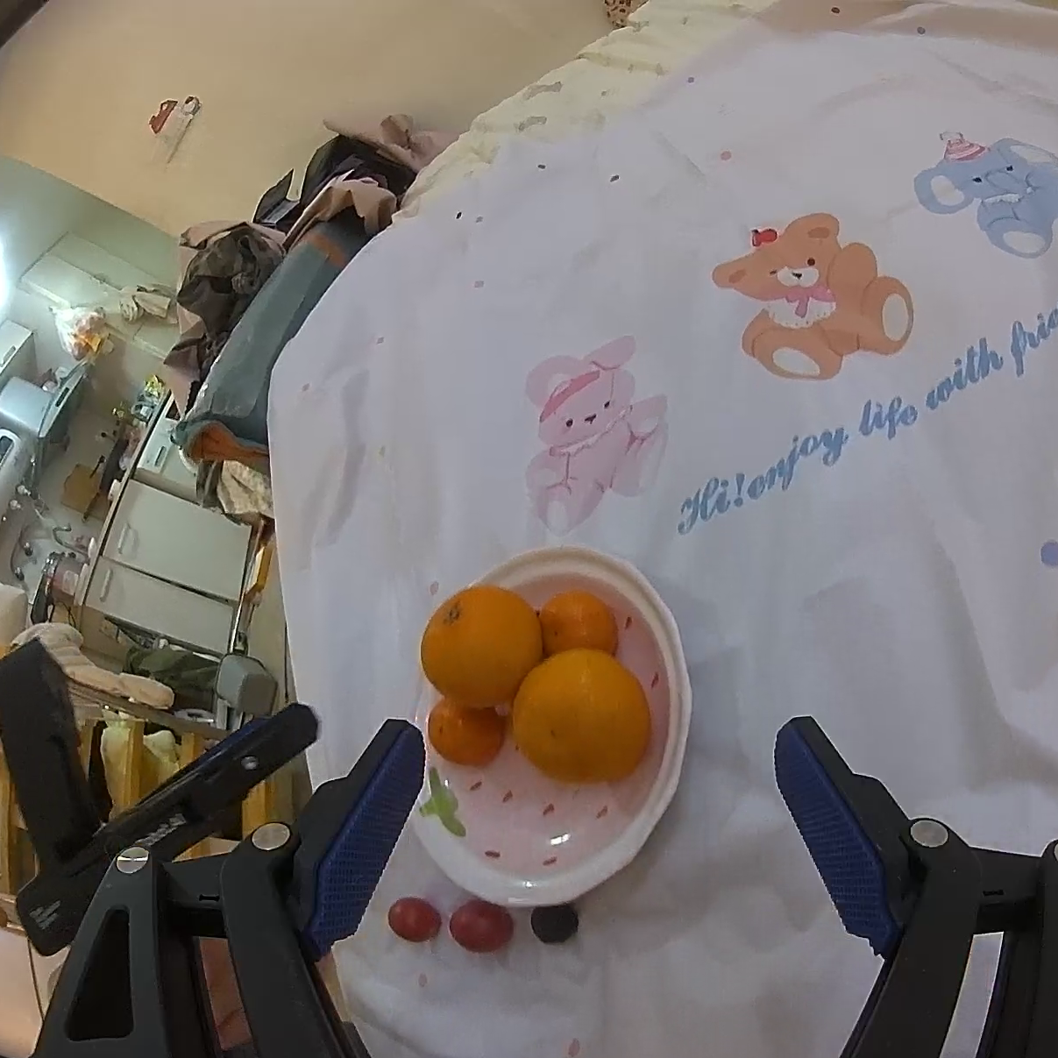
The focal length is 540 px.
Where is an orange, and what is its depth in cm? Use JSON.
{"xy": [578, 710], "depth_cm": 22.4}
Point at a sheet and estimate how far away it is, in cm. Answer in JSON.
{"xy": [1017, 540], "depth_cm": 16.7}
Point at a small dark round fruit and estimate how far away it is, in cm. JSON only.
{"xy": [481, 927], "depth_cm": 24.6}
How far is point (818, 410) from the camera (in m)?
0.244
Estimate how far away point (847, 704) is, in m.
0.196
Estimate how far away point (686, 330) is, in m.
0.315
